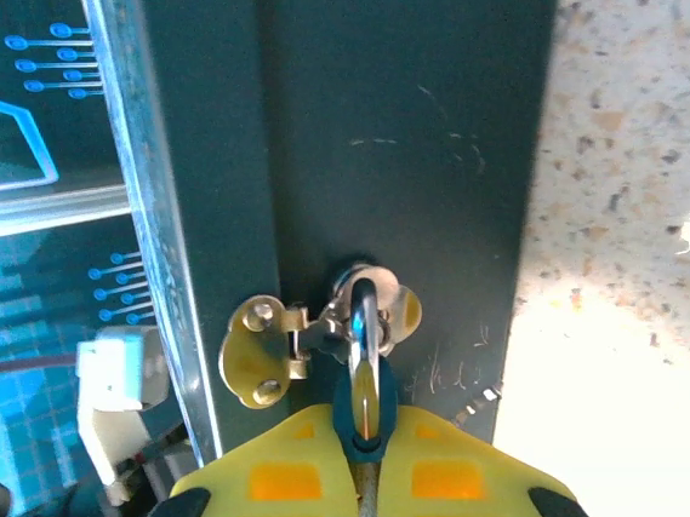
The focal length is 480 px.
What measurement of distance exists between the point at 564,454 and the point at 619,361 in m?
0.033

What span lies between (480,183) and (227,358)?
0.061 meters

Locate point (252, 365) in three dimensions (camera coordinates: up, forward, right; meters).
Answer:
(-0.019, 0.087, -0.017)

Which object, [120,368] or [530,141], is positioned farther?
[120,368]

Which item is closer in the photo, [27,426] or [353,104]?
[353,104]

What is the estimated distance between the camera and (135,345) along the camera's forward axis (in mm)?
250

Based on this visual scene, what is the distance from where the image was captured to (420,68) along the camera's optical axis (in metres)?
0.082

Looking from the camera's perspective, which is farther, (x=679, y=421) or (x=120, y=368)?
(x=120, y=368)

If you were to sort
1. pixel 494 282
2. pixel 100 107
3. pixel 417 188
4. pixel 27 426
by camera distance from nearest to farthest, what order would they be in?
pixel 417 188 → pixel 494 282 → pixel 100 107 → pixel 27 426

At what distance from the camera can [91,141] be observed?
66.7 centimetres

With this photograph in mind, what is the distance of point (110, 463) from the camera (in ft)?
0.812

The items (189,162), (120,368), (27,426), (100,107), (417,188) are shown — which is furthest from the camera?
(27,426)

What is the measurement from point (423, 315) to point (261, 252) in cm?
4.1

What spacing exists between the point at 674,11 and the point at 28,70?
589 mm

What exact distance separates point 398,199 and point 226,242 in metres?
0.033

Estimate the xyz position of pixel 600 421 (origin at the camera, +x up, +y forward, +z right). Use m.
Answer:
(-0.036, 0.102, 0.057)

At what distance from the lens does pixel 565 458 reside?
11.4 centimetres

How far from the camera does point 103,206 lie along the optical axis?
0.827m

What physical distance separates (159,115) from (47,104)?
1.993ft

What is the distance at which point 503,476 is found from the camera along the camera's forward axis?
0.211ft

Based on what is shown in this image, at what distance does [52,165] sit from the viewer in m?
0.700

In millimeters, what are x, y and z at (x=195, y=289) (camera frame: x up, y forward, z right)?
(-5, 80, -25)

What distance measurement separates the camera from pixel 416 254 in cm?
9.7
